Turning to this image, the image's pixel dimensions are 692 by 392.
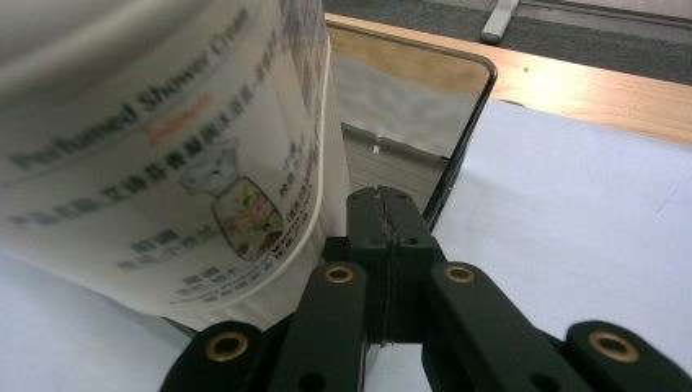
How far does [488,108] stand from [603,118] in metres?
0.087

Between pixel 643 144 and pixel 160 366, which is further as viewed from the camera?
pixel 643 144

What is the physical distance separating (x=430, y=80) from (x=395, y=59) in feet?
0.068

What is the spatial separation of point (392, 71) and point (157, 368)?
193 mm

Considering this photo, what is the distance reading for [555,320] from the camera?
0.552ft

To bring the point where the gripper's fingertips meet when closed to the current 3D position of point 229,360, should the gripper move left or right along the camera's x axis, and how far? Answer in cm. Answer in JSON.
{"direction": "left", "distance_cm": 2.6}

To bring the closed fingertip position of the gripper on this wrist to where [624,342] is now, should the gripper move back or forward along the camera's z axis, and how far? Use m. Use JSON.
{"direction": "back", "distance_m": 0.056}

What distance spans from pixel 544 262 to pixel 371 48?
0.469 ft

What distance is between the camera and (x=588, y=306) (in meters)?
0.170

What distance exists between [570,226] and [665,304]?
5.2 cm

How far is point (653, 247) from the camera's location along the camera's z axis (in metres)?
0.181

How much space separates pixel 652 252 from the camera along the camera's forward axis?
0.591 feet

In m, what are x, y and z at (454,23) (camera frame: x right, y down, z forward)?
(0.399, -0.628, 1.291)

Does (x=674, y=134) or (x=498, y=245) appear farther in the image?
(x=674, y=134)

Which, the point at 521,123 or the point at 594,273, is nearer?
the point at 594,273

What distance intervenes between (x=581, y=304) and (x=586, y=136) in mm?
109

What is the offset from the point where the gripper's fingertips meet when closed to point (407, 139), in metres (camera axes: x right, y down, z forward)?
(0.030, -0.042, 0.113)

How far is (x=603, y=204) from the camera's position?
0.643 ft

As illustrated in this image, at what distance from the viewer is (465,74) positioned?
17.0 cm

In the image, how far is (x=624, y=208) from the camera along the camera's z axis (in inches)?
7.62

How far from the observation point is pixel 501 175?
212 mm

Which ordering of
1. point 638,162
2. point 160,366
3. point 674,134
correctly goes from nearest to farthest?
point 160,366 → point 638,162 → point 674,134

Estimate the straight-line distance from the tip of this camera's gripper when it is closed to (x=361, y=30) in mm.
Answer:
113

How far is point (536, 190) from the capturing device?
205 mm

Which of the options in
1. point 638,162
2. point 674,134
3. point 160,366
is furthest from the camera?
point 674,134

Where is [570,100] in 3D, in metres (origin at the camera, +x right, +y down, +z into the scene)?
(0.168, -0.071, 0.262)

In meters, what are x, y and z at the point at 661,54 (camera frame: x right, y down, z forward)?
(0.990, -0.440, 1.104)
